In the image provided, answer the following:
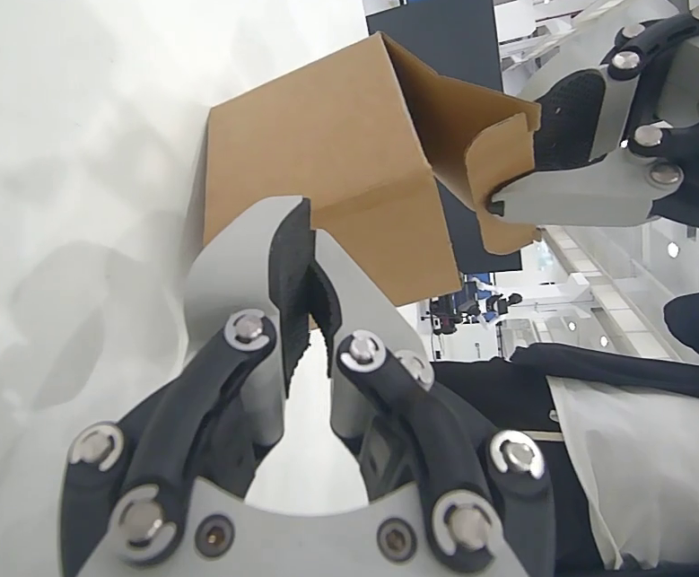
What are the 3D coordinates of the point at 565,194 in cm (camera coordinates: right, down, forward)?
(6.5, -2.9, 13.3)

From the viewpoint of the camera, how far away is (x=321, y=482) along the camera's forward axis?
0.264m

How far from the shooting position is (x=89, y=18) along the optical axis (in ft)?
0.378

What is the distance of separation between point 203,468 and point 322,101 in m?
0.139

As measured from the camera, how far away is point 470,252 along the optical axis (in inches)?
47.93

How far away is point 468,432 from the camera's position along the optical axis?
0.074 metres

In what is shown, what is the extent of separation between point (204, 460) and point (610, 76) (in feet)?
0.522

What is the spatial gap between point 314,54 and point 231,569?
35.7 cm

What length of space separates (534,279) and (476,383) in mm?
6691

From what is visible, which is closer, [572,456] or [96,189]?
[96,189]

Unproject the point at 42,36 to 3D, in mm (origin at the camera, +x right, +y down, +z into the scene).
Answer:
(-84, -68, 100)

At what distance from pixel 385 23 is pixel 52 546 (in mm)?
1206

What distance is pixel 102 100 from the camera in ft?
0.391

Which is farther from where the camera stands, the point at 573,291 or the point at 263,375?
the point at 573,291

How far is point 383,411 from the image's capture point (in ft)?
0.252

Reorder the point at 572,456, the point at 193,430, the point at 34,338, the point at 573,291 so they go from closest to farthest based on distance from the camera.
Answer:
the point at 193,430, the point at 34,338, the point at 572,456, the point at 573,291

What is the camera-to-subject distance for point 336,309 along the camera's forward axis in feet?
0.326

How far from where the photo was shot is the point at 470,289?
22.194 feet

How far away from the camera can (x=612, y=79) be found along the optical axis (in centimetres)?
13.8

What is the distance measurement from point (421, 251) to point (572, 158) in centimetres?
6.7

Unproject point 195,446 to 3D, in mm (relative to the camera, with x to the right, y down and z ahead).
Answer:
(-24, 25, 67)

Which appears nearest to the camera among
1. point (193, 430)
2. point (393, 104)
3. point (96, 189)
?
point (193, 430)

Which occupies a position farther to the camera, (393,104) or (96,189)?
(393,104)
